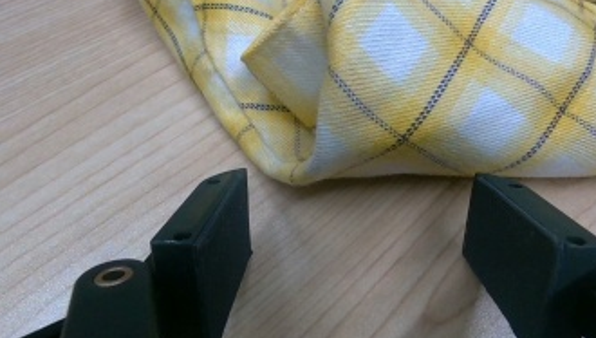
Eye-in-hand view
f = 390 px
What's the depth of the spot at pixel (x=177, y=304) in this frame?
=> 6.9 centimetres
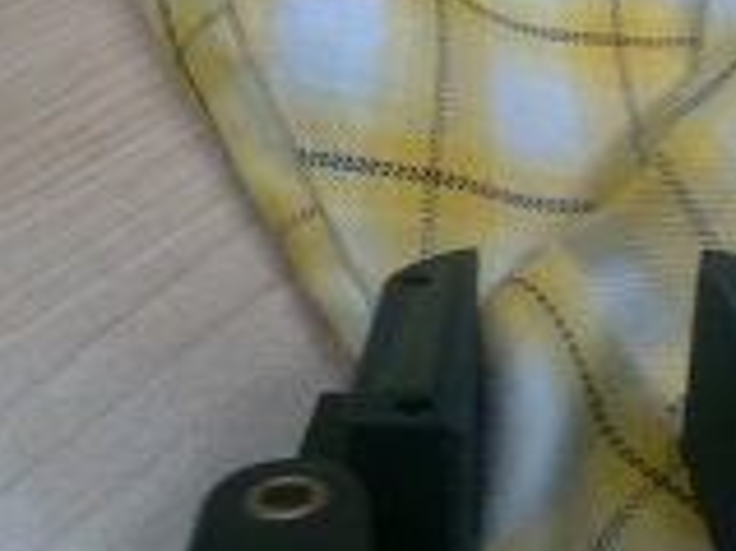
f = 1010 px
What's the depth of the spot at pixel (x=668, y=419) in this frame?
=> 9.3 centimetres
